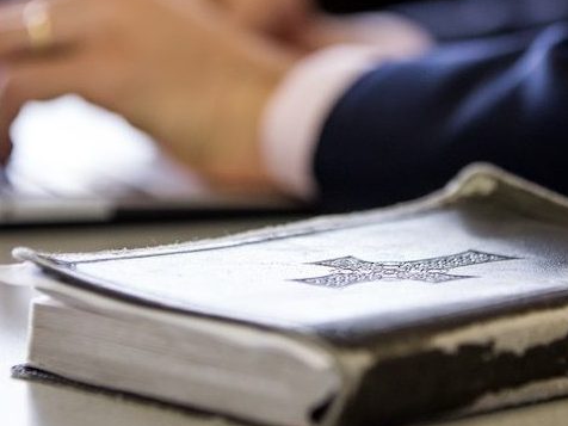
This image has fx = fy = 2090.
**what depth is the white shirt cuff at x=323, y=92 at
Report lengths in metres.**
0.761 m

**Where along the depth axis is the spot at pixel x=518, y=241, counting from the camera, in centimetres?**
56.5 cm

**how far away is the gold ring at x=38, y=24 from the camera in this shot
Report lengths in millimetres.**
795 mm

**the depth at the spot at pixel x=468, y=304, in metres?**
0.505 m

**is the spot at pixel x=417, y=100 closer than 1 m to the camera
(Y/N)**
Y

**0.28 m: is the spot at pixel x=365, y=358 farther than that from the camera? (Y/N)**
Y

